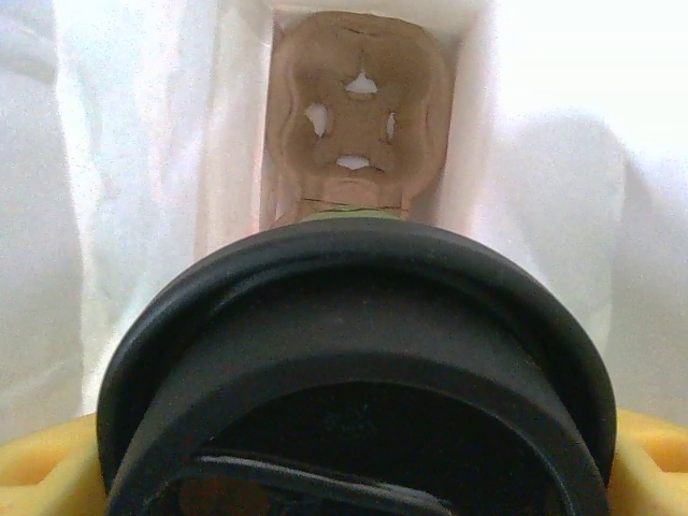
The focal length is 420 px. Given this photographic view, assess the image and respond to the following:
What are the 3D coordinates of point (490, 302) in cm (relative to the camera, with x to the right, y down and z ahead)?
(2.2, 0.7, 6.3)

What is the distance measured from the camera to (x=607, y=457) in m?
0.070

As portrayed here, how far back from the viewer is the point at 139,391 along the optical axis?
0.070 meters

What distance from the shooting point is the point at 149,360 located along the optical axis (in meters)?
0.068

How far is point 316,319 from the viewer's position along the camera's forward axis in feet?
0.183

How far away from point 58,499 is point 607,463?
8.8cm

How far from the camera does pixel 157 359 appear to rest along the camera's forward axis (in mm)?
68

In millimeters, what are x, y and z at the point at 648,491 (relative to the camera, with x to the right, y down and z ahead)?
(45, 35, 63)

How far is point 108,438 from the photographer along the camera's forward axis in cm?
7.4

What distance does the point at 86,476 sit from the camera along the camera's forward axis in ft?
0.222

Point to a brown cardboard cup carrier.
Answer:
[360, 108]

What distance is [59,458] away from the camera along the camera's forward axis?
0.068 metres

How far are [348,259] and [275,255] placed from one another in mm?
11

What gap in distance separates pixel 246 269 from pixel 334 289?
14mm
